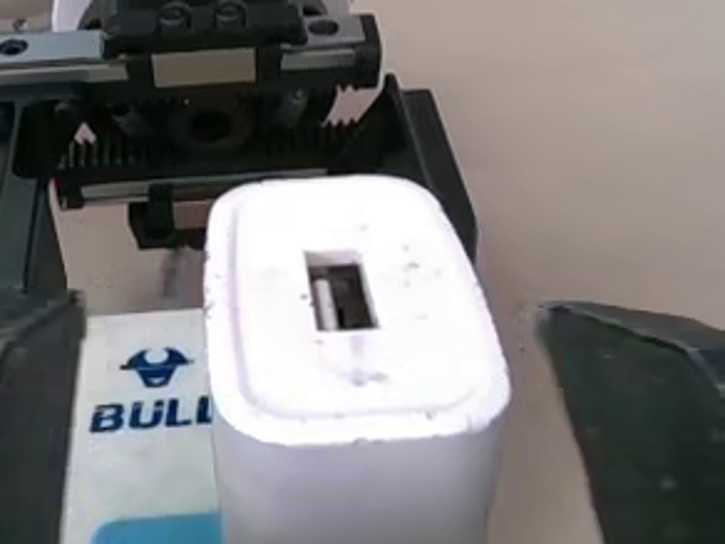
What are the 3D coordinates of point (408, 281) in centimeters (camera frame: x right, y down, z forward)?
(0.4, 0.1, 10.3)

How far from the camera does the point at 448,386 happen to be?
0.09 metres

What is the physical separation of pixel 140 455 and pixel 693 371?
84mm

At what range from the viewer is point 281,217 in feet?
0.36

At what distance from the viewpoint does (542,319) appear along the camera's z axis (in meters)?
0.12

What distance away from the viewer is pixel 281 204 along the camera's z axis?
0.370 ft

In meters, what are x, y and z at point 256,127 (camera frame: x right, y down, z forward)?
(-0.022, -0.030, 0.200)

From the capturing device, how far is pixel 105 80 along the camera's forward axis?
17.7 centimetres

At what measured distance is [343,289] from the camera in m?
0.11

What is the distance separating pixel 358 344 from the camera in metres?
0.10

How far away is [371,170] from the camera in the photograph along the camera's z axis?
0.647 feet

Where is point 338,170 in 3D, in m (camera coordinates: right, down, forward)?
(-0.005, -0.021, 0.199)

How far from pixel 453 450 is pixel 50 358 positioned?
0.04 meters

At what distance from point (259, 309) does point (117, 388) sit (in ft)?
0.19

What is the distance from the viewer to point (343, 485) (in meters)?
0.09
